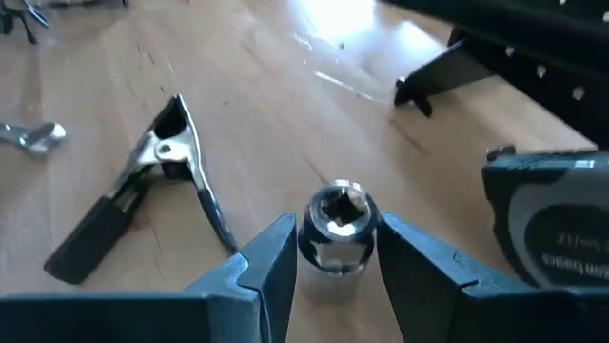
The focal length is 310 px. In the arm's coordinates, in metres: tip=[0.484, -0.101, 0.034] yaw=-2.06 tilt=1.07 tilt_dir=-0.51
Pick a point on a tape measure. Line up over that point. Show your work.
Tape measure: pixel (553, 224)
Where the gripper would land: (339, 225)
Error right in the image ≈ 0.069 m
Error up in the image ≈ -0.005 m
Image right, in the arm's axes = (cos(yaw), sin(yaw)) = (cos(-2.06), sin(-2.06)) = (-0.470, -0.883)
Image up, in the arm's axes = (-sin(yaw), cos(yaw)) = (0.883, -0.470)
Move = error right * image right + error up * image up = 0.069 * (-0.470, -0.883) + (-0.005) * (0.883, -0.470) = (-0.037, -0.059) m
Goal = tip + move = (0.484, -0.101) + (-0.037, -0.059) = (0.447, -0.160) m
Distance to move = sqrt((-0.037)^2 + (-0.059)^2) = 0.070 m
Lined up before moving (within 0.02 m)? 0.070 >= 0.02, so no
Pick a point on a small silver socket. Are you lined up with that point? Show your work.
Small silver socket: pixel (334, 229)
Where the gripper would land: (339, 225)
Error right in the image ≈ -0.004 m
Error up in the image ≈ -0.010 m
Image right, in the arm's axes = (cos(yaw), sin(yaw)) = (cos(-2.06), sin(-2.06)) = (-0.470, -0.883)
Image up, in the arm's axes = (-sin(yaw), cos(yaw)) = (0.883, -0.470)
Move = error right * image right + error up * image up = -0.004 * (-0.470, -0.883) + (-0.010) * (0.883, -0.470) = (-0.007, 0.008) m
Goal = tip + move = (0.484, -0.101) + (-0.007, 0.008) = (0.477, -0.093) m
Distance to move = sqrt((-0.007)^2 + 0.008^2) = 0.011 m
Lined up (within 0.02 m)? 0.011 < 0.02, so yes
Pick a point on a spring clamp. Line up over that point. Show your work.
Spring clamp: pixel (142, 186)
Where the gripper would land: (339, 225)
Error right in the image ≈ -0.095 m
Error up in the image ≈ 0.038 m
Image right, in the arm's axes = (cos(yaw), sin(yaw)) = (cos(-2.06), sin(-2.06)) = (-0.470, -0.883)
Image up, in the arm's axes = (-sin(yaw), cos(yaw)) = (0.883, -0.470)
Move = error right * image right + error up * image up = -0.095 * (-0.470, -0.883) + 0.038 * (0.883, -0.470) = (0.078, 0.066) m
Goal = tip + move = (0.484, -0.101) + (0.078, 0.066) = (0.562, -0.035) m
Distance to move = sqrt(0.078^2 + 0.066^2) = 0.102 m
Lined up before moving (within 0.02 m)? 0.102 >= 0.02, so no
